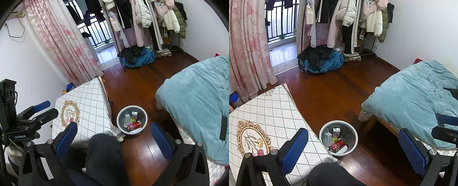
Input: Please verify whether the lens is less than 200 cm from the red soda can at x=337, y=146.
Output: yes
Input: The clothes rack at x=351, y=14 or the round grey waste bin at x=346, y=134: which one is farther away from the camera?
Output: the clothes rack
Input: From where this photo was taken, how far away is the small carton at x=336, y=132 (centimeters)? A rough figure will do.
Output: about 75 cm
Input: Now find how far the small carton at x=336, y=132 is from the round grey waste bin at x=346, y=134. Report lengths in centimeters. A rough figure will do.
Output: about 8 cm
